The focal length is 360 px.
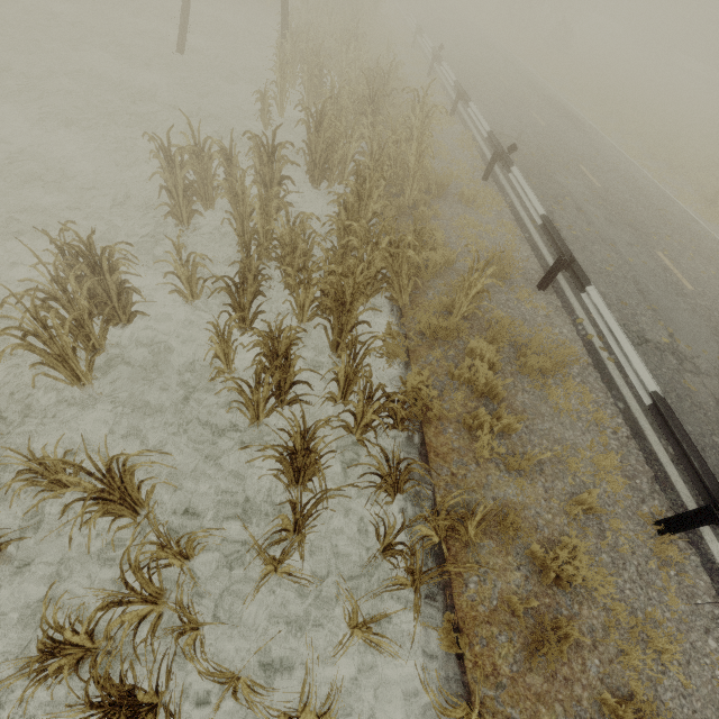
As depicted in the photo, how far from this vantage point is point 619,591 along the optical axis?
4.43 meters

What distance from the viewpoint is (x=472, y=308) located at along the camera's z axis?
6.51m

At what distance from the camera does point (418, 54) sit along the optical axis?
759 inches

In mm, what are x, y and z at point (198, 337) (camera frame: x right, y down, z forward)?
(-2720, -370, 6066)

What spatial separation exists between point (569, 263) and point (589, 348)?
6.09 feet

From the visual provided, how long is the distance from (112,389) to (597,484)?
7.23 metres

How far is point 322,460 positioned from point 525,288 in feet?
19.4

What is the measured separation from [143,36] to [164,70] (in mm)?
3469

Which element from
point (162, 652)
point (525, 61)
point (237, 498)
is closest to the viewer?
point (162, 652)

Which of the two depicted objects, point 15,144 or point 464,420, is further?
point 15,144

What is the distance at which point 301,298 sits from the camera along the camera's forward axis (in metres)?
5.84

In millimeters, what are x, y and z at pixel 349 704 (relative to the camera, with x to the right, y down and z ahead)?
(-99, 3564, 3709)

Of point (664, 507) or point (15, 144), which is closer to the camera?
point (664, 507)

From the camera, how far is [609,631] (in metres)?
4.13

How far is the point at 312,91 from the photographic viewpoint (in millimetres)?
11297

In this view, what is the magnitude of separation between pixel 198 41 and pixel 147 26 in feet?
6.87

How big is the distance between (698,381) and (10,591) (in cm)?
1070

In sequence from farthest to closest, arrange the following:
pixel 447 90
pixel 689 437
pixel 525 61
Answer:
pixel 525 61 > pixel 447 90 > pixel 689 437

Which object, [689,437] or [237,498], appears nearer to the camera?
[237,498]

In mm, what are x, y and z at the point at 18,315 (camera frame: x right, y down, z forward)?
(-5398, -703, 5691)

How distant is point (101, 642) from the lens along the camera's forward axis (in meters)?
3.42

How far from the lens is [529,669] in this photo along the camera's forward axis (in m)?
3.79

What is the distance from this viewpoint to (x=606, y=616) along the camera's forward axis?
423 cm
